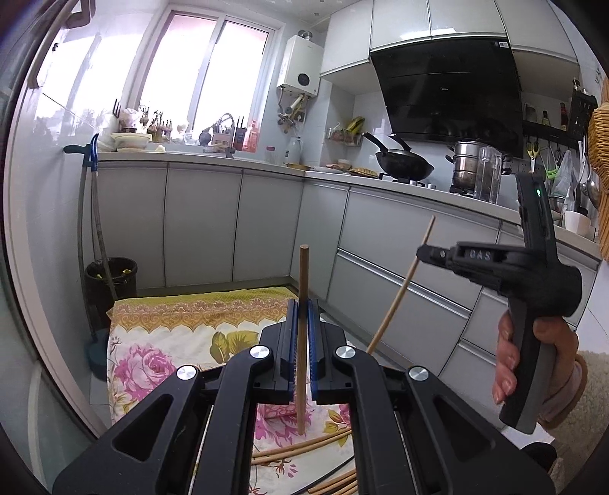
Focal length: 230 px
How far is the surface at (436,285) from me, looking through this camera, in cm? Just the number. 77.7
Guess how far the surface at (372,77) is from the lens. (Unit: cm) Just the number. 127.6
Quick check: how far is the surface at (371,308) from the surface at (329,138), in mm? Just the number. 1289
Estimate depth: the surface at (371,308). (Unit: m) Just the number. 1.032
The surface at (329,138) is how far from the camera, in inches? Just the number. 65.3
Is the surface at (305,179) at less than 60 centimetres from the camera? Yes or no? no
